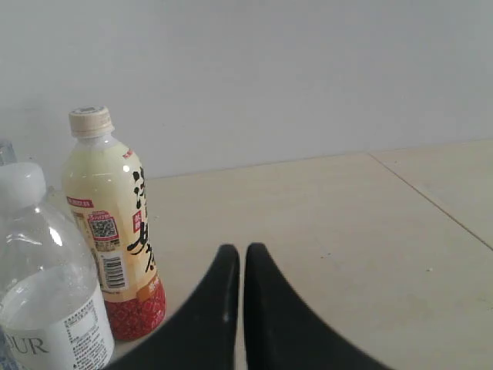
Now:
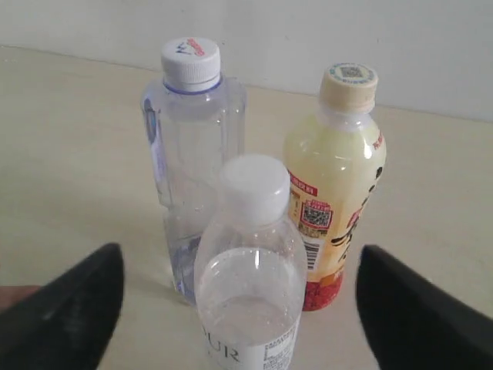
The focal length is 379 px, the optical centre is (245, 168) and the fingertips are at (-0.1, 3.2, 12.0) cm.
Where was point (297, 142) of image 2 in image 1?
[67, 173]
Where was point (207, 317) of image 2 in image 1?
[2, 313]
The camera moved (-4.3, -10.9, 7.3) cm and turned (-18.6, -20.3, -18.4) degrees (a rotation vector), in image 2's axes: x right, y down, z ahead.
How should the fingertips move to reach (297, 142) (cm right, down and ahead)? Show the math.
Same point in image 1: (67, 173)
Lens distortion: small
Without the rotation = (67, 173) rotated by (18.6, 20.3, 18.4) degrees = (232, 17)
Parallax in y = 17 - 142 = -125 px
Pixels from centre = 17 - 168 = -151 px
Depth = (focal length * move down - pixels from centre * move ahead) / parallax = (379 * (-10.9) - (-151) * 7.3) / (-125) = (-4131.1 - (-1102.3)) / (-125) = -3028.8 / (-125) = 24.2 cm
Right of the camera = (x - centre x) * depth / focal length = (297 - 245) * 24.2 / 379 = 3.3 cm
Down from the camera = (y - centre y) * depth / focal length = (142 - 168) * 24.2 / 379 = -1.7 cm
Offset = (right, down, depth) - fingertips = (3.3, -1.7, 24.2) - (-0.1, 3.2, 12.0) = (3.4, -4.9, 12.2) cm
Between the fingers? no
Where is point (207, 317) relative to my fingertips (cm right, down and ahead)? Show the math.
Same point in image 1: (2, 313)
Lens distortion: small
Without the rotation = (2, 313) rotated by (18.6, 20.3, 18.4) degrees = (157, 125)
Parallax in y = 125 - 317 = -192 px
Pixels from centre = 125 - 168 = -43 px
Depth = (focal length * move down - pixels from centre * move ahead) / parallax = (379 * (-10.9) - (-43) * 7.3) / (-192) = (-4131.1 - (-313.9)) / (-192) = -3817.2 / (-192) = 19.9 cm
Right of the camera = (x - centre x) * depth / focal length = (207 - 245) * 19.9 / 379 = -2.0 cm
Down from the camera = (y - centre y) * depth / focal length = (317 - 168) * 19.9 / 379 = 7.8 cm
Offset = (right, down, depth) - fingertips = (-2.0, 7.8, 19.9) - (-0.1, 3.2, 12.0) = (-1.9, 4.6, 7.9) cm
Between the fingers? no
